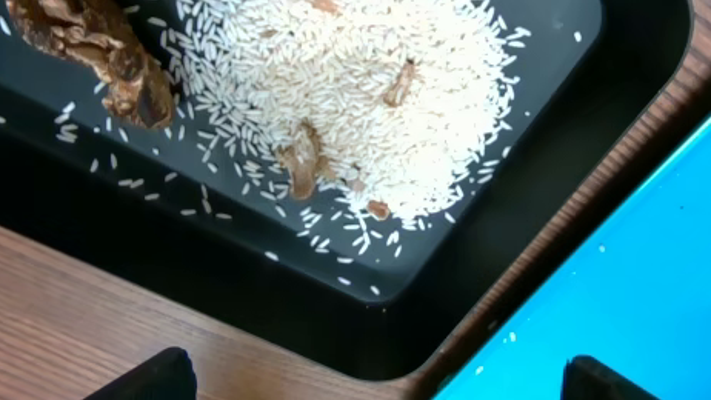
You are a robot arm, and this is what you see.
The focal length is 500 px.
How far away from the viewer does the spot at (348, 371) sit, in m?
0.212 m
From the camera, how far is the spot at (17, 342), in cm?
26.6 cm
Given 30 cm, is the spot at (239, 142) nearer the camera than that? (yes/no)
Yes
